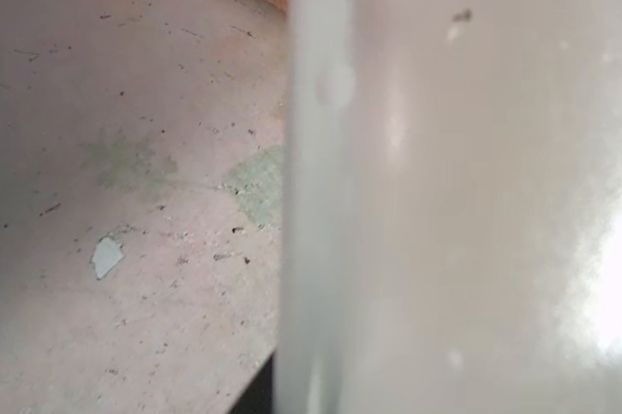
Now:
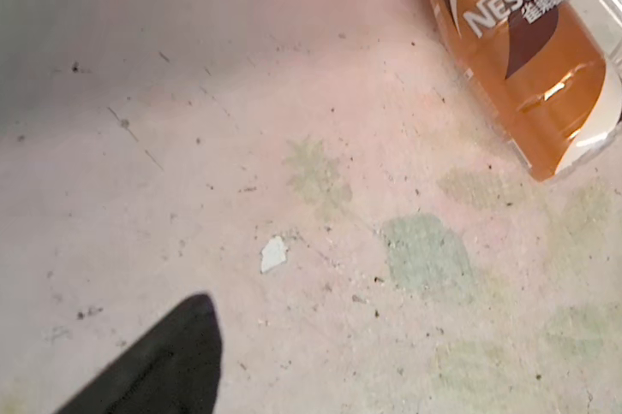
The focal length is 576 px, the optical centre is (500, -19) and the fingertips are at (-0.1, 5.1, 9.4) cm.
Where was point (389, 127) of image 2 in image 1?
[195, 84]
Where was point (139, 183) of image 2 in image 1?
out of view
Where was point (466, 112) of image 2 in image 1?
[279, 34]
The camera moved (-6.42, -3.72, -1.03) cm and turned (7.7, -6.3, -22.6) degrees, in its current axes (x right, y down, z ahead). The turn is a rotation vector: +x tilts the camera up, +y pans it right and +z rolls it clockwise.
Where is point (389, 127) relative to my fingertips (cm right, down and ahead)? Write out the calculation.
Match in image 1: (195, 84)
Lens distortion: small
Corrected for the turn = (195, 84) rotated by (-7.7, 6.3, 22.6) degrees = (236, 46)
Disparity in x = 236 - 389 = -153 px
Pixels from centre = 236 - 500 = -264 px
Depth = (focal length * move right - pixels from centre * move ahead) / disparity = (576 * (-6.42) - (-264) * (-1.03)) / (-153) = (-3697.92 - 271.92) / (-153) = -3969.84 / (-153) = 25.9 cm
Right of the camera ~ -4.9 cm
Down from the camera ~ 6.1 cm
Offset = (right, down, depth) - fingertips = (-4.9, 6.1, 25.9) - (-0.1, 5.1, 9.4) = (-4.8, 1.0, 16.5) cm
Would closing now pinch that exact spot? no
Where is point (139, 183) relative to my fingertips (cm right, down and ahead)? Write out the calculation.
Match in image 1: out of view, so can't triangulate
Estimated depth ~ 21.9 cm
Right of the camera ~ -13.7 cm
Down from the camera ~ 7.1 cm
Offset = (right, down, depth) - fingertips = (-13.7, 7.1, 21.9) - (-0.1, 5.1, 9.4) = (-13.6, 2.0, 12.5) cm
Would closing now pinch that exact spot? no
